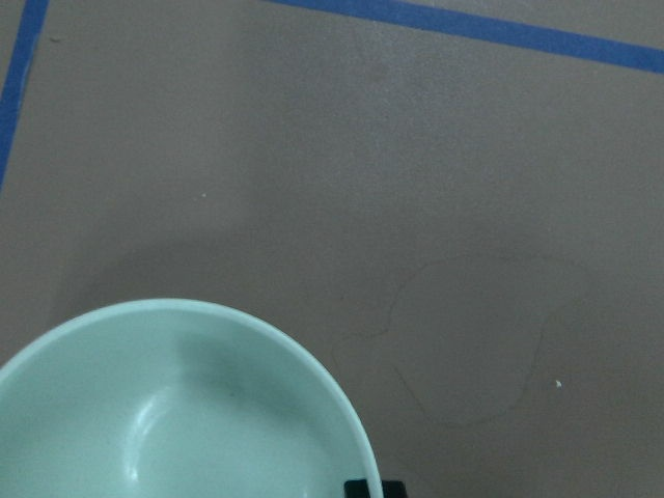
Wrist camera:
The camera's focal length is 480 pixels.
the spot at pixel [291, 30] camera depth: 20.3cm
the spot at pixel [595, 93] camera range: 19.9cm
the spot at pixel [121, 369] or the spot at pixel [609, 29] farther away: The spot at pixel [609, 29]
